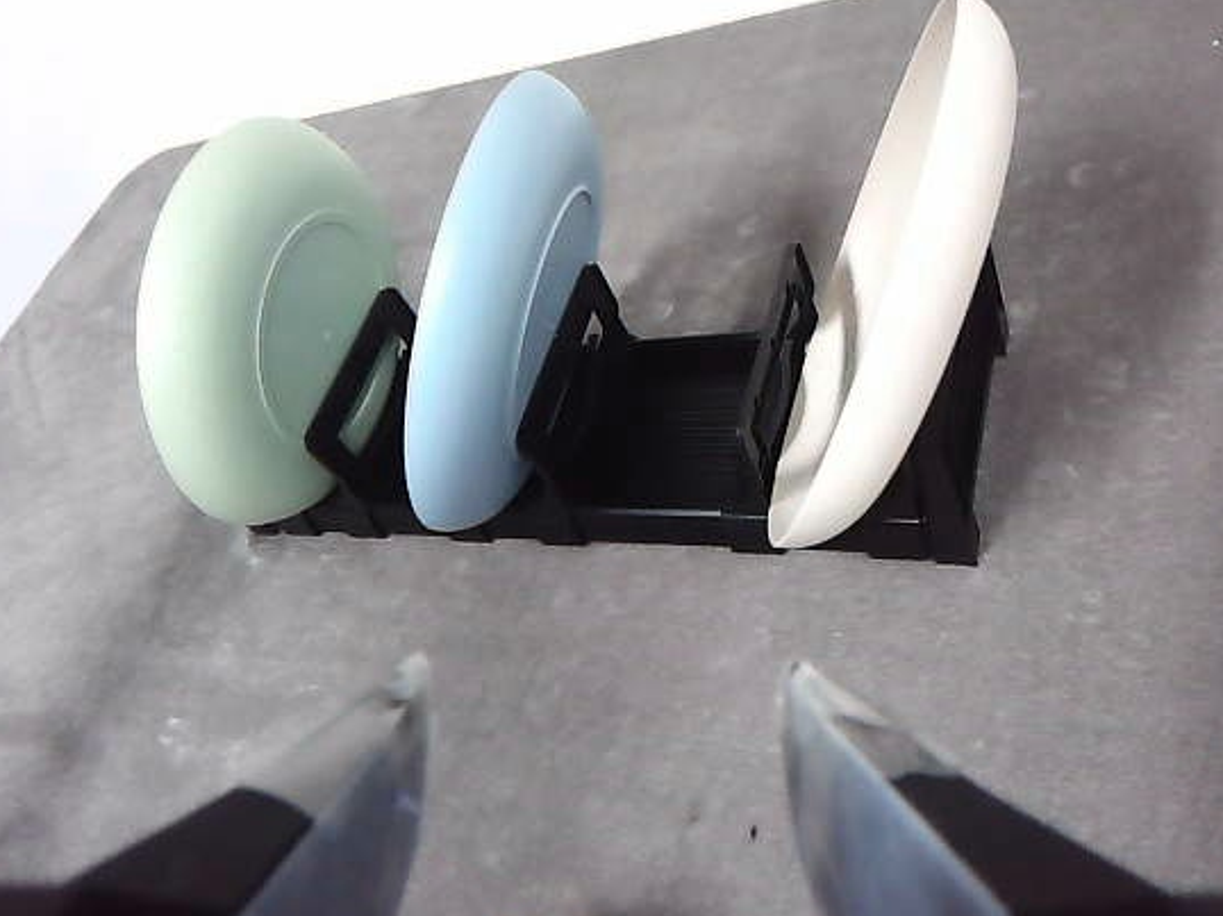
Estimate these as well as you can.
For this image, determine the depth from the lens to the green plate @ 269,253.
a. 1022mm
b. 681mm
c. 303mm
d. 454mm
d
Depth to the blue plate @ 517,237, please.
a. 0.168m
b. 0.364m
b
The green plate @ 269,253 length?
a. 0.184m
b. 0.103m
a
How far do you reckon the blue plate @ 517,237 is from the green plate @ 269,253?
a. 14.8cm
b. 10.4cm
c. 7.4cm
a
